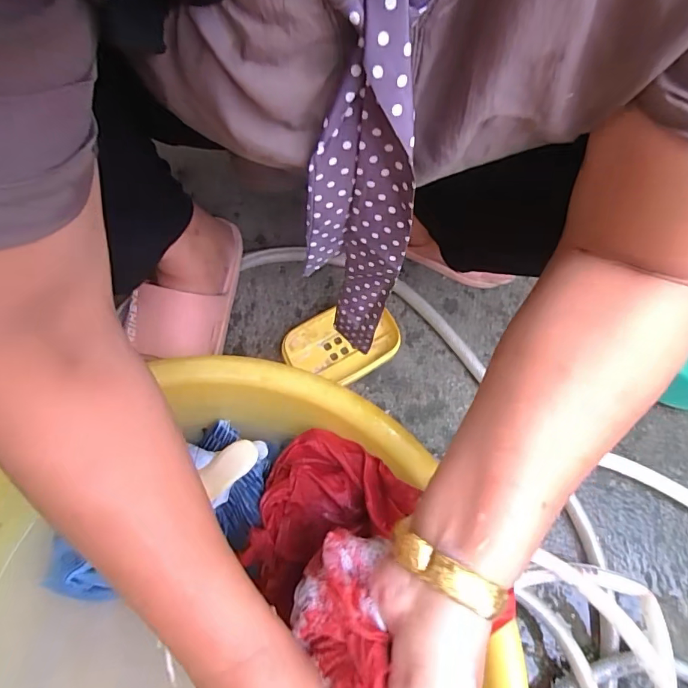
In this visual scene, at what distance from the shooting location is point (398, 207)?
0.862 ft

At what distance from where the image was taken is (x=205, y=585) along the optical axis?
24.1 cm

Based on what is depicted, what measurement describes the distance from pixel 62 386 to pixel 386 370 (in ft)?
1.322

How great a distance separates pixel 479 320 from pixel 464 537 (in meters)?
0.437

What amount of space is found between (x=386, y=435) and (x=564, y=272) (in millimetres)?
196

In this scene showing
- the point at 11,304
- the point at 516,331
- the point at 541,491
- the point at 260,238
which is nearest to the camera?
the point at 11,304

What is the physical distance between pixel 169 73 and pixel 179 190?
0.232 m

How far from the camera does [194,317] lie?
1.658 feet

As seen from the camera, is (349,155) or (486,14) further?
(349,155)

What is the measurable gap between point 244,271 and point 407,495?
1.198 ft

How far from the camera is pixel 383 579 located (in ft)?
0.803

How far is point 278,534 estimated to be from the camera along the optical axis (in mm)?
372

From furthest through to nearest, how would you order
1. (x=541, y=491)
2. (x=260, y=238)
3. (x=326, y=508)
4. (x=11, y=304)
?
1. (x=260, y=238)
2. (x=326, y=508)
3. (x=541, y=491)
4. (x=11, y=304)

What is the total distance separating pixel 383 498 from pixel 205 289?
0.297 meters

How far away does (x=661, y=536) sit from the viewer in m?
0.556

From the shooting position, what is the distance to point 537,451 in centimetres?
23.5

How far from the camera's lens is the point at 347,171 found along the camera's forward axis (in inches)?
9.65

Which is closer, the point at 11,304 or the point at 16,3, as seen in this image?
the point at 16,3

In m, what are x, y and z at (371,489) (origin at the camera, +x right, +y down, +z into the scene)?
(0.024, 0.125, 0.388)

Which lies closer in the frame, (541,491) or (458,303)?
(541,491)

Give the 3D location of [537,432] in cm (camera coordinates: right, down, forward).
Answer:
(10.1, 4.6, 23.7)

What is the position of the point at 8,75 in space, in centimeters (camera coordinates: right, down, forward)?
(-10.9, -8.7, 14.7)

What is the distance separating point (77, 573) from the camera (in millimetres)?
387
